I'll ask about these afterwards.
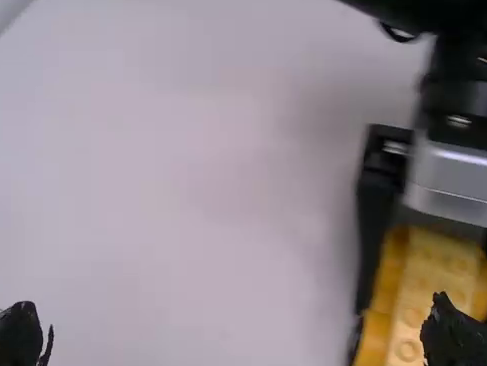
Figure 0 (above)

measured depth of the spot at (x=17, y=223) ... 28.1 cm
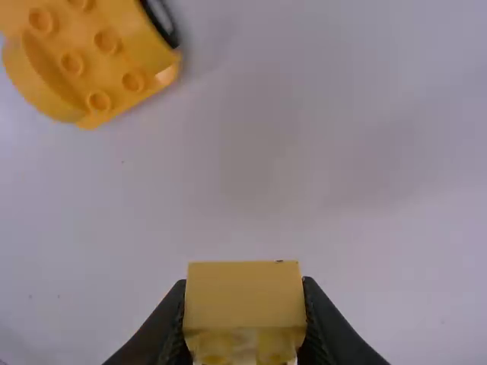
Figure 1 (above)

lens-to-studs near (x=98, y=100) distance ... 11.5 cm
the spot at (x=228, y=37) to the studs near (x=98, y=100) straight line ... 5.8 cm
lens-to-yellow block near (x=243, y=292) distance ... 8.0 cm
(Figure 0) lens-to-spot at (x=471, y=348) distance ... 7.8 cm
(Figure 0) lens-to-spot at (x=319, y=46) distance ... 34.5 cm
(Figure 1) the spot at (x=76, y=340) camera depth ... 21.6 cm
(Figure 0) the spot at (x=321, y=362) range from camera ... 21.5 cm
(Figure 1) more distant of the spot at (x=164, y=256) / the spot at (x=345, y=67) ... the spot at (x=164, y=256)
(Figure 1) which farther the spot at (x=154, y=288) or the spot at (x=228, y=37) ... the spot at (x=154, y=288)
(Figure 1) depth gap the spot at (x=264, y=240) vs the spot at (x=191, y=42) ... 5.0 cm
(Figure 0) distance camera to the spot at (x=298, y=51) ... 34.5 cm
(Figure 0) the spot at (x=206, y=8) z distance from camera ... 39.1 cm
